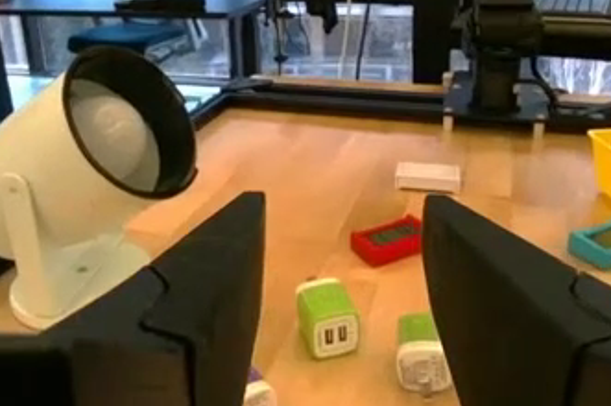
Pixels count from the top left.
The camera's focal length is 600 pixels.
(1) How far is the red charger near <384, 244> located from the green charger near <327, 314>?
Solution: about 0.122 metres
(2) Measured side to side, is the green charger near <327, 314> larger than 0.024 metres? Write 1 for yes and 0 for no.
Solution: 1
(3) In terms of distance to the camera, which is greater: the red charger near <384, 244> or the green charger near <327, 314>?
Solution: the red charger
